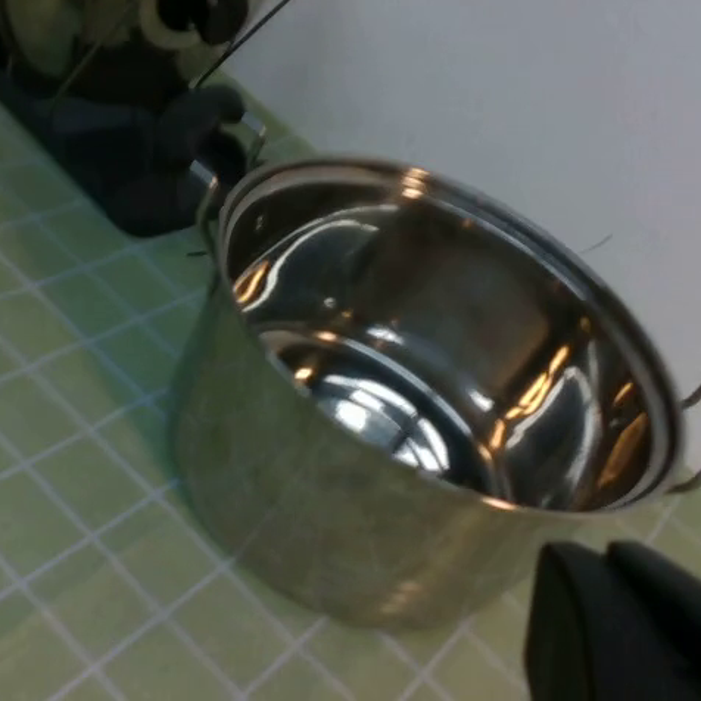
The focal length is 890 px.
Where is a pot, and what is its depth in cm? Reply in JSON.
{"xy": [418, 395], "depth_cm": 53.6}
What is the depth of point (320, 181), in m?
0.454
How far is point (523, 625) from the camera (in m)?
0.470
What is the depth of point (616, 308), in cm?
46.8
